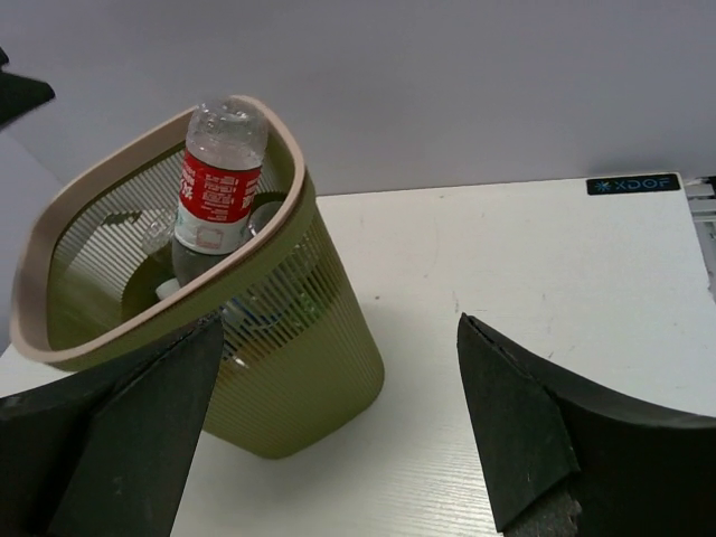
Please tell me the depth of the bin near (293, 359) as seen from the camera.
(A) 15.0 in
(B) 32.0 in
(A) 15.0 in
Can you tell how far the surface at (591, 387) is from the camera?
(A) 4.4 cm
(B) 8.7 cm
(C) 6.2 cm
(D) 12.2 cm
(B) 8.7 cm
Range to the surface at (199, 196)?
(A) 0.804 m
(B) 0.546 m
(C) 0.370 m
(C) 0.370 m
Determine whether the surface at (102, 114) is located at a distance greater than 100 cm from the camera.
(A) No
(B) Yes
(A) No
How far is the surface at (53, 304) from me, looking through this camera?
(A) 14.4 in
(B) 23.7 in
(A) 14.4 in
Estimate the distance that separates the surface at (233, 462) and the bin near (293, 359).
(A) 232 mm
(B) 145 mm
(A) 232 mm
